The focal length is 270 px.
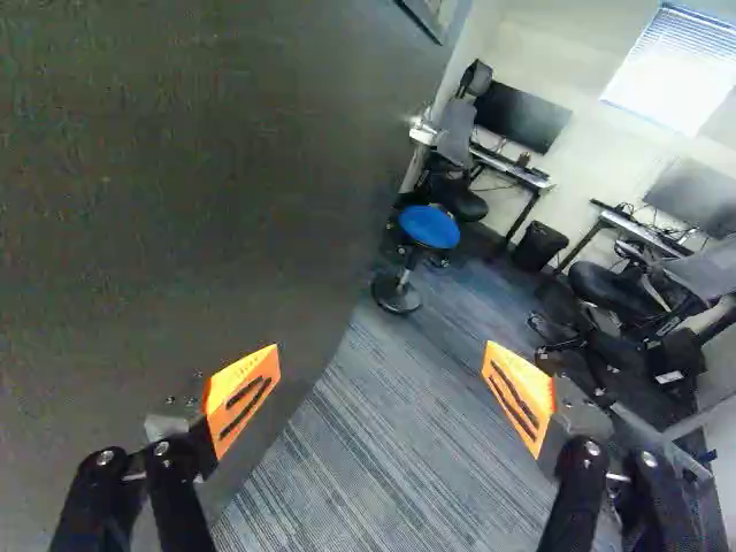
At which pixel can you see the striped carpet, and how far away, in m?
(358, 460), 0.968 m

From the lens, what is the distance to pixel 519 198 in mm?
2751

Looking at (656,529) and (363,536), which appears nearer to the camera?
(656,529)

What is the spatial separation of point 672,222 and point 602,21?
5.200 feet

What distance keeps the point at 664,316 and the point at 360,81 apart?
182.1cm

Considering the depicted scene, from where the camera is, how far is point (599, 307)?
1.554 metres

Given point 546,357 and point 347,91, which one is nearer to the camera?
point 347,91

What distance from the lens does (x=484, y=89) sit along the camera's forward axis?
183.2 centimetres

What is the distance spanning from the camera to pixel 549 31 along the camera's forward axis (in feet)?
7.032

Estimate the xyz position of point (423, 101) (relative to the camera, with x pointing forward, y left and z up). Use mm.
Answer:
(544, -92, 370)

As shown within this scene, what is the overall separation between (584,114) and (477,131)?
903 mm

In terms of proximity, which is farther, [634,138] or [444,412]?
[634,138]

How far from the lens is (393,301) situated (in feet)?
5.221

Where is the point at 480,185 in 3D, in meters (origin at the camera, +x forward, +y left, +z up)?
(2.956, -1.105, 1.098)

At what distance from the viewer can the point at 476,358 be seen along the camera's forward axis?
5.047ft

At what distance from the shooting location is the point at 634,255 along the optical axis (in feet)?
5.379

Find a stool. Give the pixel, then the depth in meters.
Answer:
(429, 225), 1.348 meters

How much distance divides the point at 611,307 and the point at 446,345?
87.8cm

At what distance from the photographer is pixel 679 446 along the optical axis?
1485mm

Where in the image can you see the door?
(171, 206)
